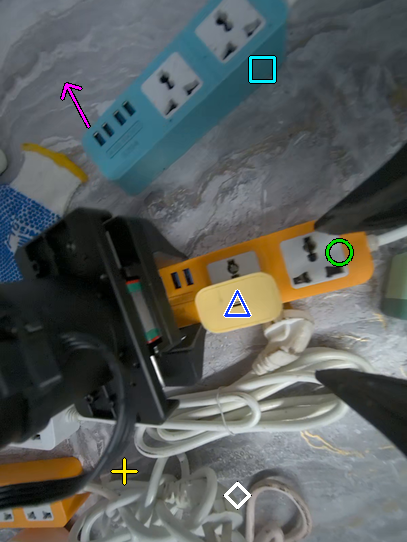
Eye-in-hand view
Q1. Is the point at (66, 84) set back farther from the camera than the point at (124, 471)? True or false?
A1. true

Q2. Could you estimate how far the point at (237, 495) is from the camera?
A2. 181 millimetres

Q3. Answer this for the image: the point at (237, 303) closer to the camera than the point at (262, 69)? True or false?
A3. true

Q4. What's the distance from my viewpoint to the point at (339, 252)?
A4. 150 millimetres

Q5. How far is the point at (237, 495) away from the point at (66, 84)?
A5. 418 millimetres

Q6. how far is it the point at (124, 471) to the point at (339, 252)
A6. 266 millimetres

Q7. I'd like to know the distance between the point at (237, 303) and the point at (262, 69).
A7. 183 millimetres

